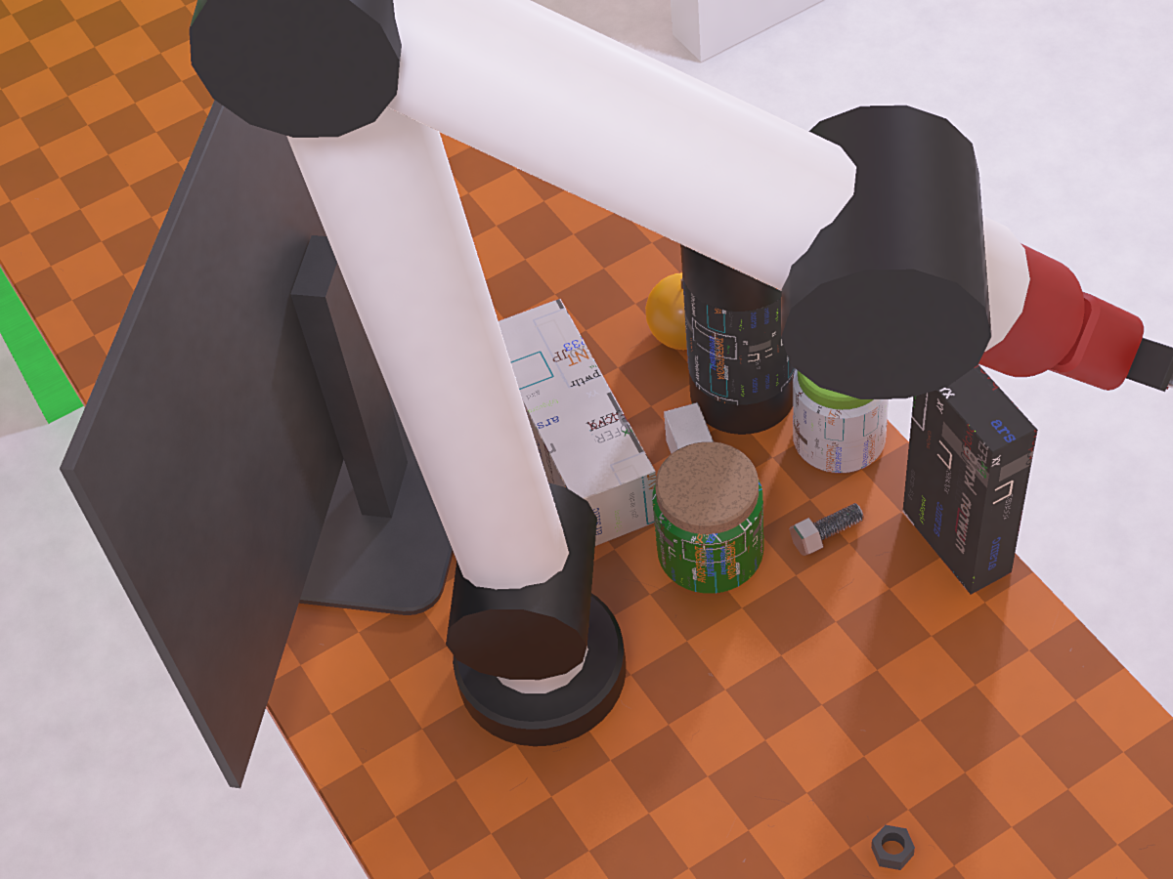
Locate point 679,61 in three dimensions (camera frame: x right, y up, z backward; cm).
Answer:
(15.6, 63.1, -310.2)

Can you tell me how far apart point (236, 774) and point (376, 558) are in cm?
25.4

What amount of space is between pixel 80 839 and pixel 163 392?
142.4cm

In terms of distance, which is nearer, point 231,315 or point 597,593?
point 231,315

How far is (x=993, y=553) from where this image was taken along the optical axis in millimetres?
1380

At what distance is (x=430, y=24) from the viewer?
2.785 ft

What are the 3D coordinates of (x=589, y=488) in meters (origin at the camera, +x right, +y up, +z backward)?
(0.003, -0.038, -1.417)

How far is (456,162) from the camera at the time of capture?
1735 millimetres

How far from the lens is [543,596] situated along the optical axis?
124.0 cm

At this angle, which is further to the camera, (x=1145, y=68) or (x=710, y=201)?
(x=1145, y=68)

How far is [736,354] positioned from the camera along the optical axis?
4.715 feet

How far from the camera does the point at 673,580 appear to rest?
143.4 centimetres

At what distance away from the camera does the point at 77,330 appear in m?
1.650

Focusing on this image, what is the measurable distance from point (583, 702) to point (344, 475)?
30.6 centimetres

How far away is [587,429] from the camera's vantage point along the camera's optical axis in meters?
1.451

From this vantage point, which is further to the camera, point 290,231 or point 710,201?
point 290,231

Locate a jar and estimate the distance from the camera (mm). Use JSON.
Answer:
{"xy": [709, 518], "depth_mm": 1359}

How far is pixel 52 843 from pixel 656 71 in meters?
1.771

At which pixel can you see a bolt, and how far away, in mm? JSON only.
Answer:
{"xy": [823, 528], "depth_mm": 1438}
